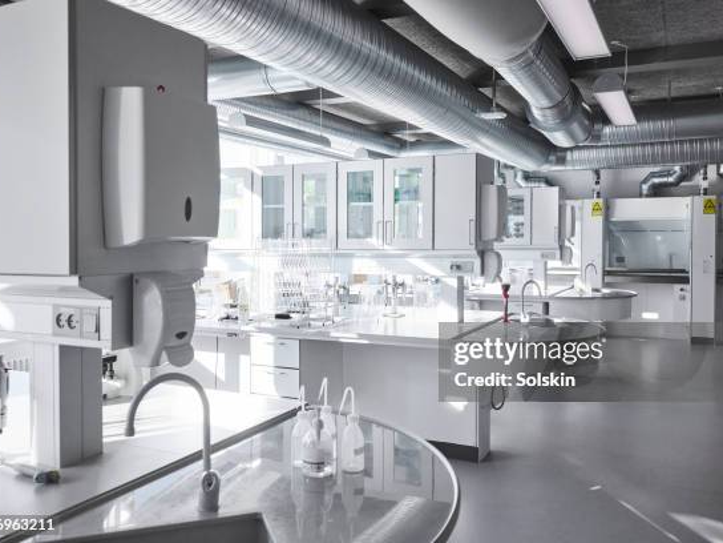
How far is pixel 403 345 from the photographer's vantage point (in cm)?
417

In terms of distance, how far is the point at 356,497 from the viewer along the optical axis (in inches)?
66.9

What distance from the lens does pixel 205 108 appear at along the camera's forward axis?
6.09 ft

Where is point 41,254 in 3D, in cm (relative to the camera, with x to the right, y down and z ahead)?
(-87, -5, 170)

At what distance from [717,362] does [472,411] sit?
5317 mm

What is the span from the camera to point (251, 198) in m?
5.27

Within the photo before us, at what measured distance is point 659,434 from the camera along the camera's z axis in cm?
499

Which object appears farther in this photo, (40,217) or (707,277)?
(707,277)

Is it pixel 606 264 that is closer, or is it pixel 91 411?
pixel 91 411

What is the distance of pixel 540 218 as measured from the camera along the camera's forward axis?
763 centimetres

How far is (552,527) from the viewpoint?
10.9ft

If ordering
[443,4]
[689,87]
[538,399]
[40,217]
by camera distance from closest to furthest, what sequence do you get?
1. [40,217]
2. [443,4]
3. [538,399]
4. [689,87]

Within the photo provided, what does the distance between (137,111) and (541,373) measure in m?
6.36

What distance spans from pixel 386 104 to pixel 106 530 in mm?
3484

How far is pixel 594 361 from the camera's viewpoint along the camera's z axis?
324 inches

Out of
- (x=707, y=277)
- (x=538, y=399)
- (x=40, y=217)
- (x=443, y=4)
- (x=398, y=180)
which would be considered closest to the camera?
(x=40, y=217)

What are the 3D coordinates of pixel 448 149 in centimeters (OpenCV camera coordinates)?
(129, -180, 922)

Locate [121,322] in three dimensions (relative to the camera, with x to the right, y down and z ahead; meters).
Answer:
(-0.67, 0.14, 1.76)

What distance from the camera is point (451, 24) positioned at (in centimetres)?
276

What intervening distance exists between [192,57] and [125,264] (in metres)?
0.72

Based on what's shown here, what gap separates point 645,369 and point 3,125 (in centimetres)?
757

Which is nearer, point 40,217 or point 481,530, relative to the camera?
point 40,217

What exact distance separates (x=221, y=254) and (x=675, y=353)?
6567 mm
